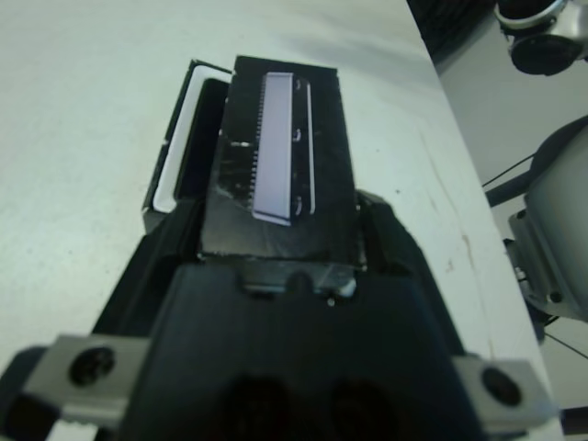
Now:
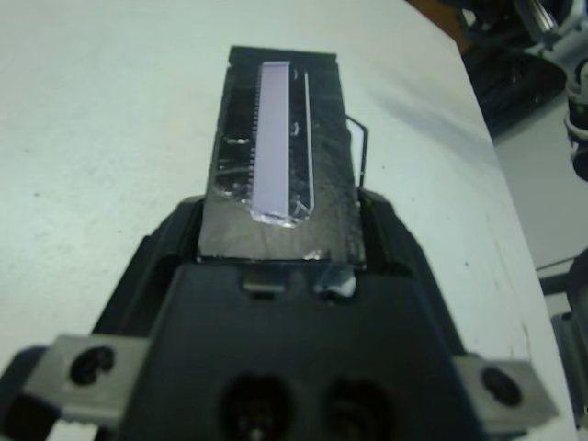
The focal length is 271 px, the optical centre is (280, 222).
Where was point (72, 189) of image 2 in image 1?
out of view
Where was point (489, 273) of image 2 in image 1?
[424, 194]
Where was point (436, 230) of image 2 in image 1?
[366, 166]
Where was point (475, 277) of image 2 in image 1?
[409, 202]
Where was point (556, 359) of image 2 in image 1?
[503, 259]
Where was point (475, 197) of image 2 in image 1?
[410, 121]
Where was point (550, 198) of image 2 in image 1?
[521, 97]
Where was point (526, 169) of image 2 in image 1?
[493, 73]
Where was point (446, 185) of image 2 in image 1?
[377, 117]
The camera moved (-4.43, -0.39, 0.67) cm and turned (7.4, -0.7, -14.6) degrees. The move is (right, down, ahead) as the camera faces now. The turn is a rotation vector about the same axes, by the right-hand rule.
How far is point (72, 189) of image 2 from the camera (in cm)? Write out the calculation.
In image 1: out of view, so can't triangulate
Depth by eye ≈ 10.8 cm
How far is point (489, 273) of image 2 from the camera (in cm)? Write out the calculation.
In image 1: (424, 194)
Lens distortion: small
Without the rotation = (424, 194) rotated by (-7.4, 0.7, 14.6) degrees = (427, 267)
Shift in x = 427 - 489 = -62 px
Pixels from centre = 427 - 280 = 147 px
Depth = (focal length · move right - pixels from centre · move ahead) / shift = (271 · (-4.43) - 147 · 0.67) / (-62) = (-1200.53 - 98.49) / (-62) = -1299.02 / (-62) = 21.0 cm
